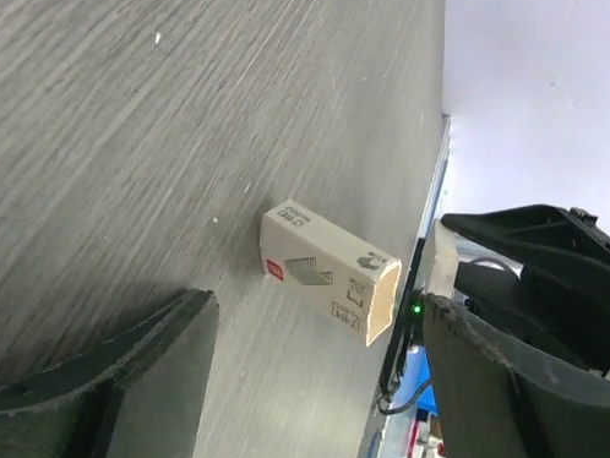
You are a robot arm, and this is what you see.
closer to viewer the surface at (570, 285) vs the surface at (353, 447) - The surface at (570, 285)
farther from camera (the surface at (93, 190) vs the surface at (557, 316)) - The surface at (557, 316)
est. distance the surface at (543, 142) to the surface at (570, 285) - 19.0 inches
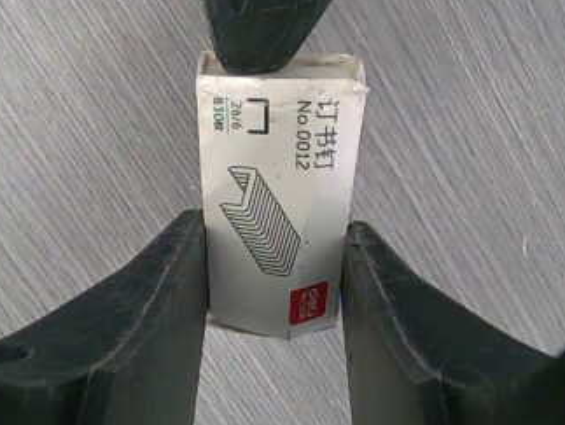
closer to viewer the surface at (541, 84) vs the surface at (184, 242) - The surface at (184, 242)
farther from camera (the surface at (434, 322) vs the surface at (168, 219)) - The surface at (168, 219)
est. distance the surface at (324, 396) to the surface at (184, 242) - 6.5 inches
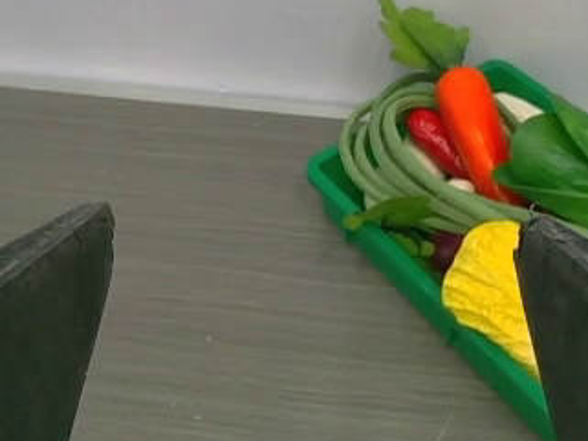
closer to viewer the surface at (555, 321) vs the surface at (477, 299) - The surface at (555, 321)
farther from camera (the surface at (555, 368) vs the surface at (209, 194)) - The surface at (209, 194)
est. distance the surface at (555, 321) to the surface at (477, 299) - 14.6 inches
